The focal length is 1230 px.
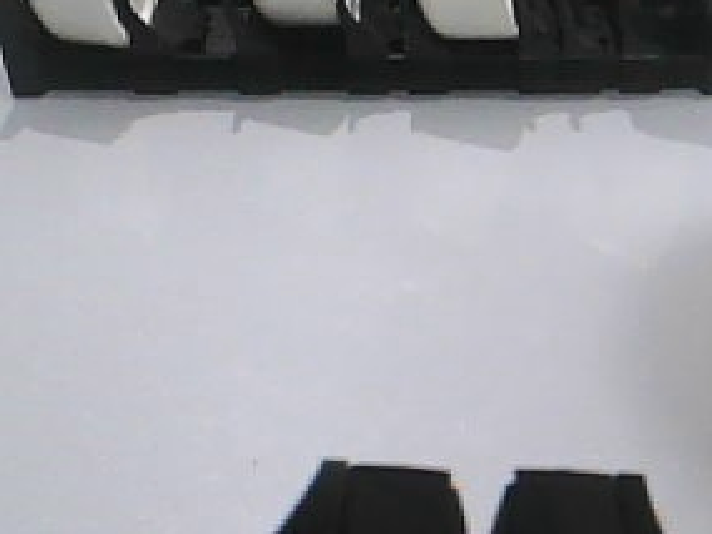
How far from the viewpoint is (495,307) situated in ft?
1.795

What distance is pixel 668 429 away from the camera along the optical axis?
1.582 ft

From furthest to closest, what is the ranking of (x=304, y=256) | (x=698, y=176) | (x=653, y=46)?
(x=653, y=46) → (x=698, y=176) → (x=304, y=256)

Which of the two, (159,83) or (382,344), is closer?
(382,344)

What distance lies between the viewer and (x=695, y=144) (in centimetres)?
64.4

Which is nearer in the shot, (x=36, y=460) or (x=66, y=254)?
(x=36, y=460)

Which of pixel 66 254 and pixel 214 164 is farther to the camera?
pixel 214 164

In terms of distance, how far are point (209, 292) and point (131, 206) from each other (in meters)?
0.082

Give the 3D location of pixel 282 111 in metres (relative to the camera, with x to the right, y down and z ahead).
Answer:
(-0.040, -0.086, 0.687)

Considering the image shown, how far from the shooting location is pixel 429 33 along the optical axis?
0.689m

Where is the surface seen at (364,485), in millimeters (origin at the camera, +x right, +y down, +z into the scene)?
(1, 20, 111)

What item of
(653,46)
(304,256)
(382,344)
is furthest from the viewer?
(653,46)

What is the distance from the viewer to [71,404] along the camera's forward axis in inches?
20.19

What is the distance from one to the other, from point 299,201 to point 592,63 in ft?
0.617

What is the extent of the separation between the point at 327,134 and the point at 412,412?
0.712 feet

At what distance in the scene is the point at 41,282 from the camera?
57.7 cm

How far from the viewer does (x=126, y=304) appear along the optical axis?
561 millimetres

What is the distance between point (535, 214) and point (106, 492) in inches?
9.76

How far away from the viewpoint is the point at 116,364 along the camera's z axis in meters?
0.530

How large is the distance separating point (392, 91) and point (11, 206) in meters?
0.213

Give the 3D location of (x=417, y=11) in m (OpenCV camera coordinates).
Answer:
(0.035, -0.144, 0.695)

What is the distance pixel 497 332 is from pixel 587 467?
8.5 centimetres

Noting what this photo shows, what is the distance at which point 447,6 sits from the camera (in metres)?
0.661
